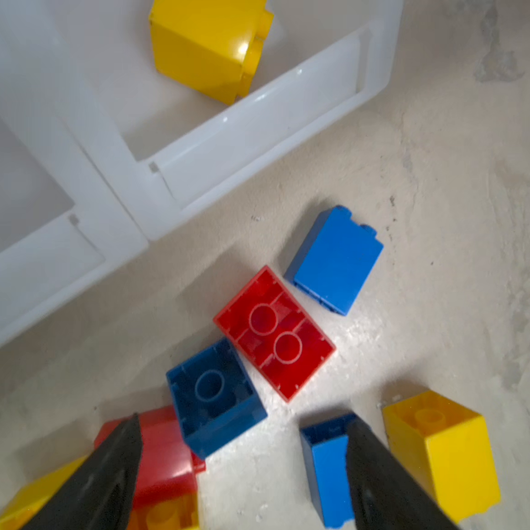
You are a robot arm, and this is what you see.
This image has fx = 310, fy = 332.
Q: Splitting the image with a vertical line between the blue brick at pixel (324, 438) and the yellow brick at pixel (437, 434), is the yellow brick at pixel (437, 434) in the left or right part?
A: right
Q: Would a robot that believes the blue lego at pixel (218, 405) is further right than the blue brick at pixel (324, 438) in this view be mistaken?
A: yes
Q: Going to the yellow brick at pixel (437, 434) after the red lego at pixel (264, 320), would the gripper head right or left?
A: right
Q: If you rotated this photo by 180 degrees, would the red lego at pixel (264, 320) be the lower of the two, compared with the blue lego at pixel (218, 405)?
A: yes
